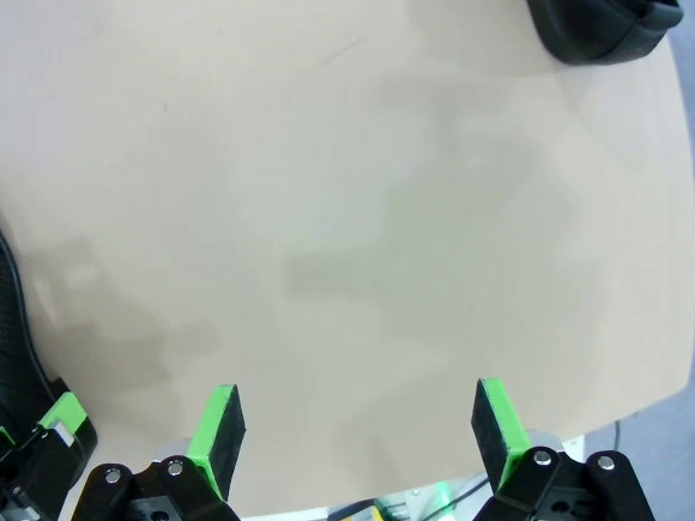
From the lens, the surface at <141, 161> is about 26.3 cm away.
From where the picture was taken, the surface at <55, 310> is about 28.7 cm away.
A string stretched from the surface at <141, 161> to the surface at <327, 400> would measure 21.2 cm.
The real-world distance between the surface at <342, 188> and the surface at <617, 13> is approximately 19.4 cm.
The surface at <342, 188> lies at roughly 27.0 cm from the camera.
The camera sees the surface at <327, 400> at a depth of 30.6 cm.
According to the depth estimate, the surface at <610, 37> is 18.4 cm from the camera.
